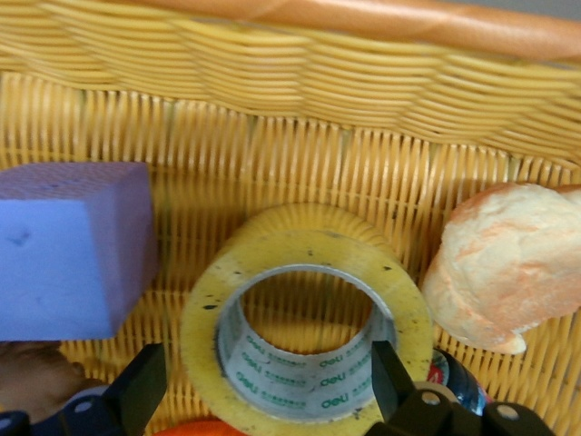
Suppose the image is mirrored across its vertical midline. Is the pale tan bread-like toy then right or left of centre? left
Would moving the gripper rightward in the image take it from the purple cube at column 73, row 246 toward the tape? yes
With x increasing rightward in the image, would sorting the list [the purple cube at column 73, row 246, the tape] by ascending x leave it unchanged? yes
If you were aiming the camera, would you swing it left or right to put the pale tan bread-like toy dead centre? right
